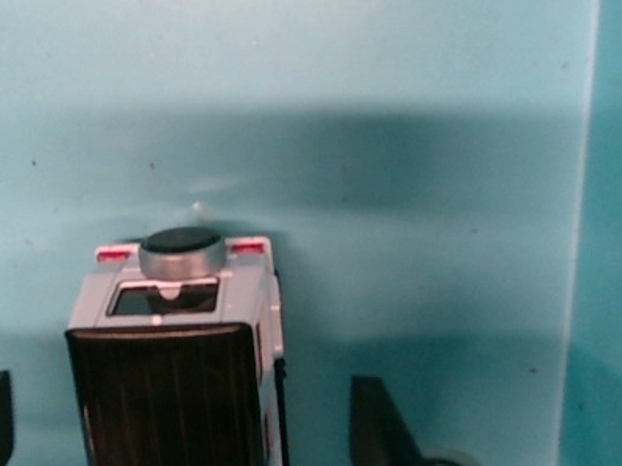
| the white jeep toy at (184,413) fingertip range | 0.028 metres |
